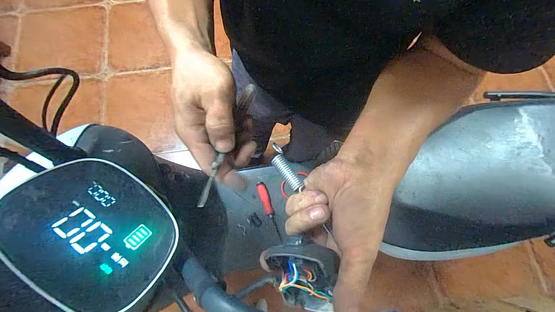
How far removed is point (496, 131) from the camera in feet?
1.774

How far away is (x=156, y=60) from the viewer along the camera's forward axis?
1381mm

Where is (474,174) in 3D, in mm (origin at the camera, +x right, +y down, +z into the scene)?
(411, 39, 522)

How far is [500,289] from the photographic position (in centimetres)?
111.4

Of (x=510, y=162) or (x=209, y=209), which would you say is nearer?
(x=510, y=162)

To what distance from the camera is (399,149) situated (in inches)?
8.83

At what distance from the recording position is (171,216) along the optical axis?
281 mm

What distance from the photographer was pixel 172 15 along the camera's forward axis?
24.7 centimetres

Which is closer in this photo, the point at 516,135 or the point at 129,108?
the point at 516,135

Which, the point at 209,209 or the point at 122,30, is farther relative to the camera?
the point at 122,30

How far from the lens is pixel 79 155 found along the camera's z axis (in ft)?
1.085

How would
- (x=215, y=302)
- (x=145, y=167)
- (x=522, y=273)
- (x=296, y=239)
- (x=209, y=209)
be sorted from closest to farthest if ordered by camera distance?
(x=296, y=239) < (x=215, y=302) < (x=145, y=167) < (x=209, y=209) < (x=522, y=273)

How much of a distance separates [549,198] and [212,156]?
0.668 m

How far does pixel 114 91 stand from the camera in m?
1.286

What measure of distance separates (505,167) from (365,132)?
48.3cm

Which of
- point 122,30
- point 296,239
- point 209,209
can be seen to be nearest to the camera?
point 296,239

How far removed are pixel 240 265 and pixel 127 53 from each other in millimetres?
1315

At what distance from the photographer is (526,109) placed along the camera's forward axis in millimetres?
547

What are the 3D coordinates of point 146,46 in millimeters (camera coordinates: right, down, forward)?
(-732, -611, 1403)

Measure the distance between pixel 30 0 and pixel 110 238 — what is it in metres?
2.024

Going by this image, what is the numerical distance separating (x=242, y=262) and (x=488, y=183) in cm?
68.1

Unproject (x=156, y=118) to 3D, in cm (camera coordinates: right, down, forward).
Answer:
(-61.8, -19.0, 127.9)

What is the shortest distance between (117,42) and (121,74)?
25.7 cm
